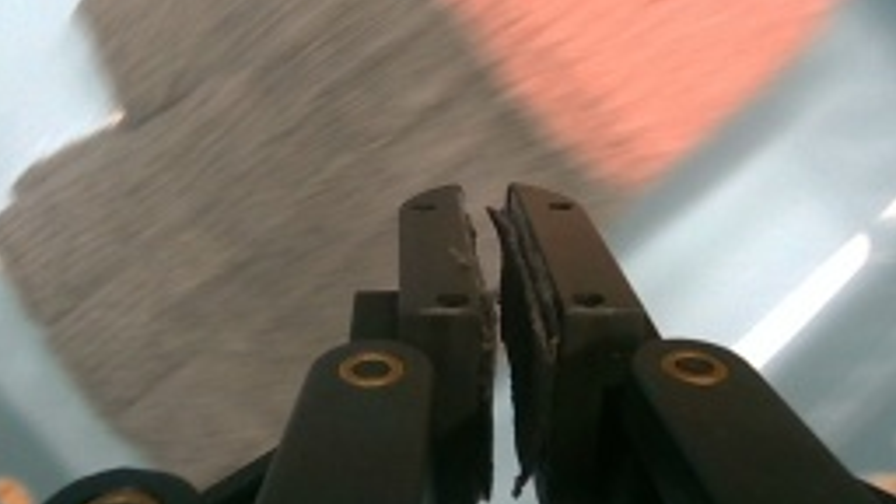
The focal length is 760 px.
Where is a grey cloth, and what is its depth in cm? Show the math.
Pixel: (194, 236)
Edge pixels: (36, 318), (458, 23)
Span in pixels = sqrt((458 - 36)^2 + (318 - 23)^2) = 515 px
Actual span: about 11.2 cm
Depth = focal length * actual span / span in pixels = 760 * 11.2 / 515 = 16.5 cm
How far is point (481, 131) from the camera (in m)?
0.166
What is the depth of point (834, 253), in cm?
16.5
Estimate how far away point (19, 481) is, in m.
0.147
